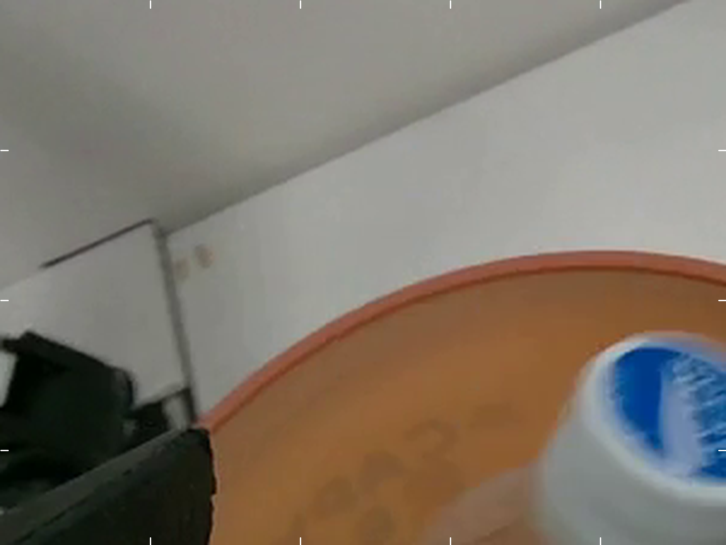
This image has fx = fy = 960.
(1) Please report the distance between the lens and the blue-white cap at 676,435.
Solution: About 4.6 inches.
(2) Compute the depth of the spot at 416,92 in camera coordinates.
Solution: About 31.2 inches.
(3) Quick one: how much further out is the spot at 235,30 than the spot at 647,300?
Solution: About 17.8 inches.
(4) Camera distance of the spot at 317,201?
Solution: About 29.9 inches.
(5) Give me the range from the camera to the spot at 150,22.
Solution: About 28.2 inches.
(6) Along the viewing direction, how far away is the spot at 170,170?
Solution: About 31.0 inches.
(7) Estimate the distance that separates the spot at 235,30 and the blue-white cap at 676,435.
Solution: About 25.9 inches.
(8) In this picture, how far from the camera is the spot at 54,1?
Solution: About 27.3 inches.
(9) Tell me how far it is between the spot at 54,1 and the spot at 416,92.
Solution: About 10.7 inches.
